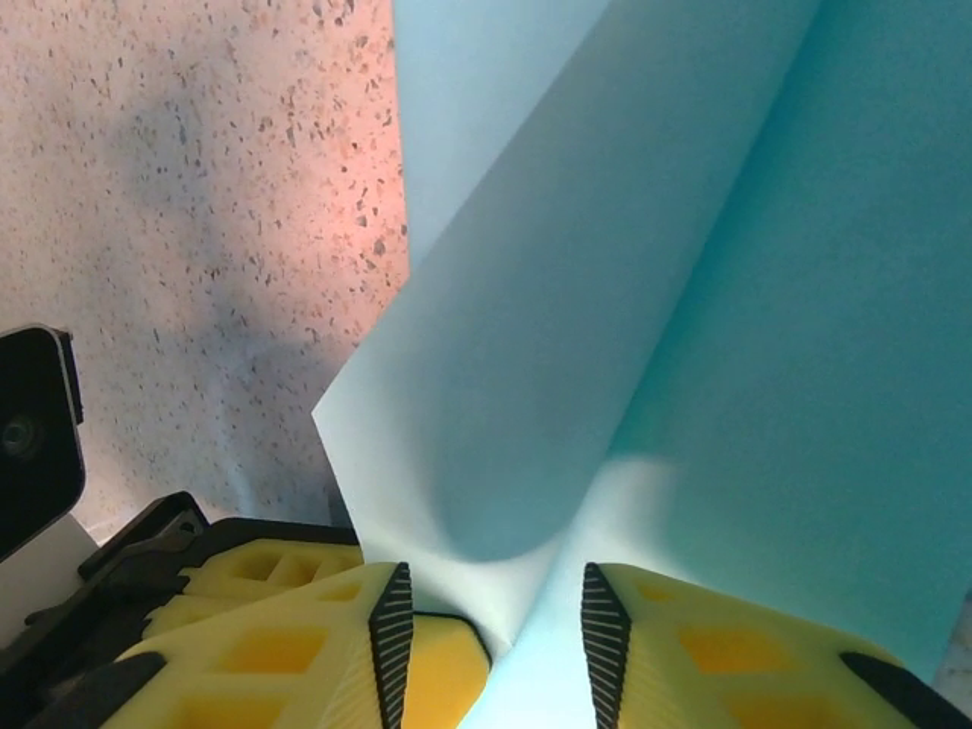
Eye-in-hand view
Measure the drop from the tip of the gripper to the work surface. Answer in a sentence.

The tips are 0.024 metres up.

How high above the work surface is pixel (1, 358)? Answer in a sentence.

Its height is 0.061 metres.

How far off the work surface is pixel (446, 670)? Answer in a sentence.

Its height is 0.024 metres.

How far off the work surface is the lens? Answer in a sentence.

It's 0.081 metres up.

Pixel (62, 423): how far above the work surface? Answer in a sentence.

Its height is 0.053 metres.

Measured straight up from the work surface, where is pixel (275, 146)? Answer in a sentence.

It's 0.000 metres up.

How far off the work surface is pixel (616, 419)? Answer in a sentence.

Its height is 0.000 metres.

